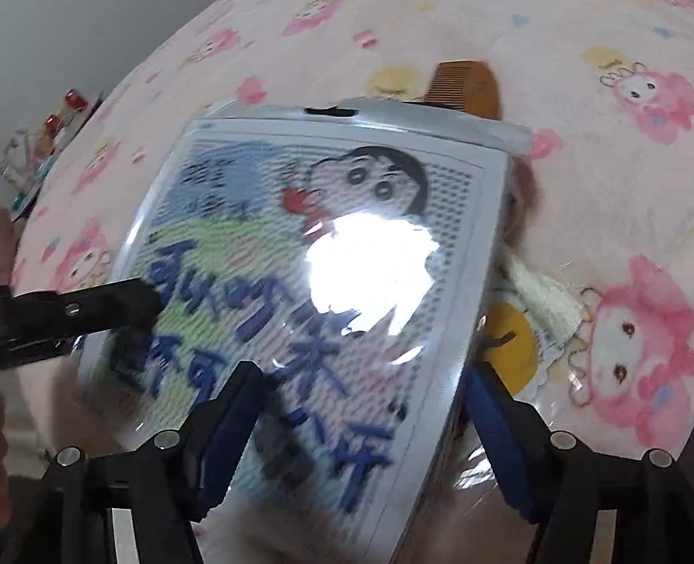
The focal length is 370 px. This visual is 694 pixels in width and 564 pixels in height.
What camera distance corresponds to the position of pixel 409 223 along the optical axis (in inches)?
5.21

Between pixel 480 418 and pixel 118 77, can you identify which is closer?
pixel 480 418

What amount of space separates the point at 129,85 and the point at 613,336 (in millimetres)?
713

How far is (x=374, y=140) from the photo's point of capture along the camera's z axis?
144mm

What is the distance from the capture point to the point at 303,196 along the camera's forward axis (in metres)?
0.15

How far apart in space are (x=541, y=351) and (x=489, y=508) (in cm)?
6.6

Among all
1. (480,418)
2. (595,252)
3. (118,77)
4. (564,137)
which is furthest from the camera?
(118,77)

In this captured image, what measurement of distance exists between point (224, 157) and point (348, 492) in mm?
155

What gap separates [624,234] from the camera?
136mm

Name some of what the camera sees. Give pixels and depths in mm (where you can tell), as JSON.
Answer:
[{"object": "wooden comb", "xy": [467, 88], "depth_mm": 203}, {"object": "small packet", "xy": [37, 150]}]

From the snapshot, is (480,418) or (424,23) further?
(424,23)

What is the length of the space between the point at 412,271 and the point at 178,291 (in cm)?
10.1

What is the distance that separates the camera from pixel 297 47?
0.29m

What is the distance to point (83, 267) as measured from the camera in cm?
25.7

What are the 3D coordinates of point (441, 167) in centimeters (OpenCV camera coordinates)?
(3.6, -4.4, 13.4)

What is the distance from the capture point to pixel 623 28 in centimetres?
18.3

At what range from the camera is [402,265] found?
12.9 cm

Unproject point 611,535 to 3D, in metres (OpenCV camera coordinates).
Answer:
(0.102, 0.102, 0.088)
